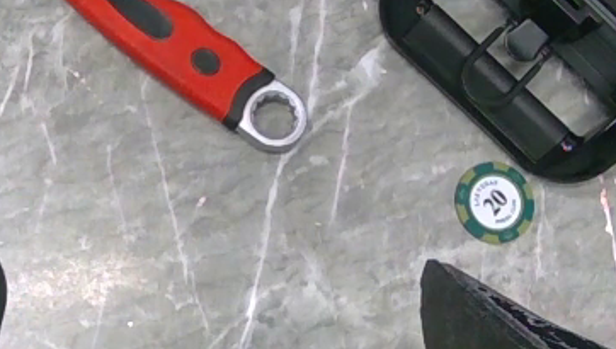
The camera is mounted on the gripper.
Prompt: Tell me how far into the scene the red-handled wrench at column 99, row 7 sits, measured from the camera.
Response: Roughly 33.1 cm from the viewpoint.

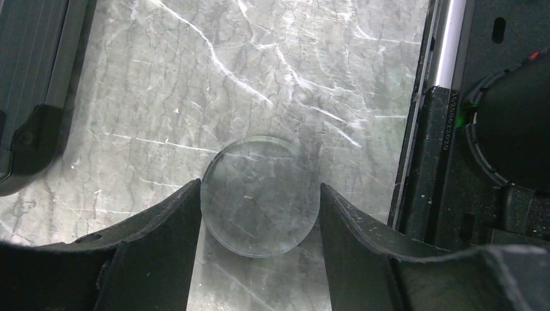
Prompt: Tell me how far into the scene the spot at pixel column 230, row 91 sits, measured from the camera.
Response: Roughly 16.3 cm from the viewpoint.

